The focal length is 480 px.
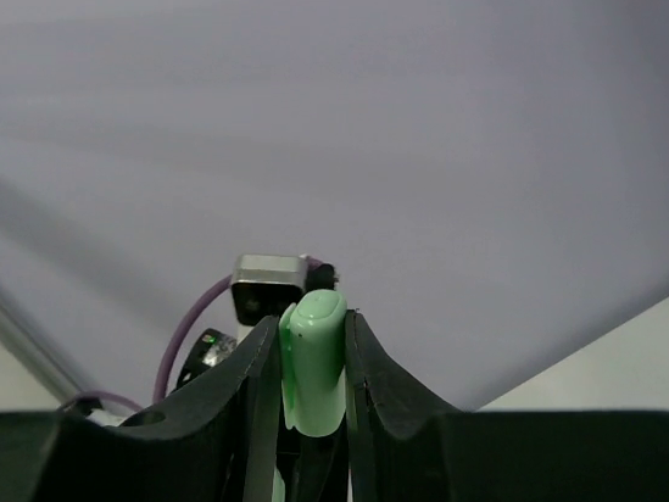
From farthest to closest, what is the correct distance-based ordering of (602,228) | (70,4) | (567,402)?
(602,228) → (567,402) → (70,4)

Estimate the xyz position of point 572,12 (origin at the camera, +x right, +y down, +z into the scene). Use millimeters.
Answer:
(294, -295, 598)

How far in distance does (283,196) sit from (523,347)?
0.419 meters

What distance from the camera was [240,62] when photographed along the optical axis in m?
0.600

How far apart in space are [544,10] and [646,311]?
0.429 meters

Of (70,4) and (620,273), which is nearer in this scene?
(70,4)

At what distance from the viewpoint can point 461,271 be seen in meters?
0.687

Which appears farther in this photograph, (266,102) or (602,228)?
(602,228)

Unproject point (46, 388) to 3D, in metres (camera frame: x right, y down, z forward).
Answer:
(-0.430, 0.205, 0.705)

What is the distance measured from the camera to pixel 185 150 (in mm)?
633

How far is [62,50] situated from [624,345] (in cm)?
81.7

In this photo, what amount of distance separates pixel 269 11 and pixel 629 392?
63.3 centimetres

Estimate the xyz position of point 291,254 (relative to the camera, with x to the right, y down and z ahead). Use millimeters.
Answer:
(-60, 4, 674)

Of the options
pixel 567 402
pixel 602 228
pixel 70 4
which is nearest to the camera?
pixel 70 4

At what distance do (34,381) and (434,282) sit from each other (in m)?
0.606

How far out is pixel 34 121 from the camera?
0.616 metres

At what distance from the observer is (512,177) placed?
652 millimetres

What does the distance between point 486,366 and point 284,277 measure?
54.8 cm

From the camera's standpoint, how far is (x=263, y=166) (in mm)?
644

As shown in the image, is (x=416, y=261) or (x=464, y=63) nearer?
(x=464, y=63)

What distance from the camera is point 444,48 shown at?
2.001 feet

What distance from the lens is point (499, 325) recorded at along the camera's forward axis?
708 mm

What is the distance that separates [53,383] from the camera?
705 millimetres
